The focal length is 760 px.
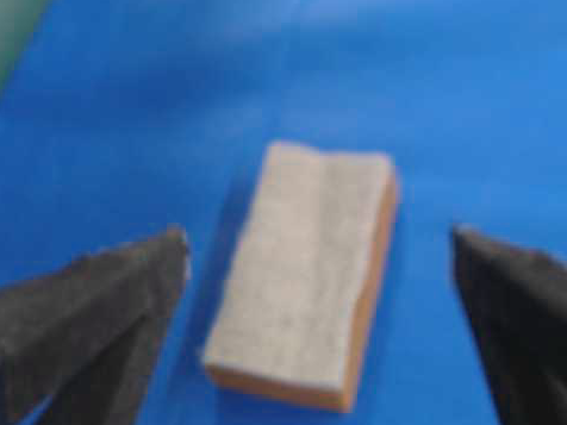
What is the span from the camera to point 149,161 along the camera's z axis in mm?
369

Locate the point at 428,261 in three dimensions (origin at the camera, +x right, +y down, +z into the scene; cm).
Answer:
(6.1, 2.0, 31.6)

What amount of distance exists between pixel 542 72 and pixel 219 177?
162mm

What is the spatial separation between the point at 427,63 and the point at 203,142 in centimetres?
11.7

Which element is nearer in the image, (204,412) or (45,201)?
(204,412)

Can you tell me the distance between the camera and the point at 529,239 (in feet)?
1.03

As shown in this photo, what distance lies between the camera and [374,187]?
0.29 m

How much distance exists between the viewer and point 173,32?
41.4 cm

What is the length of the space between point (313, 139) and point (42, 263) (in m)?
0.14

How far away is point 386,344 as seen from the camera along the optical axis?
0.30m

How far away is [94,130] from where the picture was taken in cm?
38.5

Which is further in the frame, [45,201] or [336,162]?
[45,201]

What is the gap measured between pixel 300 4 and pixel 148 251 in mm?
293

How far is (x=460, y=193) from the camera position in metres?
0.33

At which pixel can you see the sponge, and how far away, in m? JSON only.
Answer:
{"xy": [301, 274], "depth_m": 0.279}

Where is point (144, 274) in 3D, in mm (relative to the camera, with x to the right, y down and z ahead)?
(-26, 12, 142)

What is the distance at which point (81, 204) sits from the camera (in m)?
0.36

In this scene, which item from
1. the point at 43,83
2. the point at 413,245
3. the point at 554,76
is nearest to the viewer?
the point at 413,245
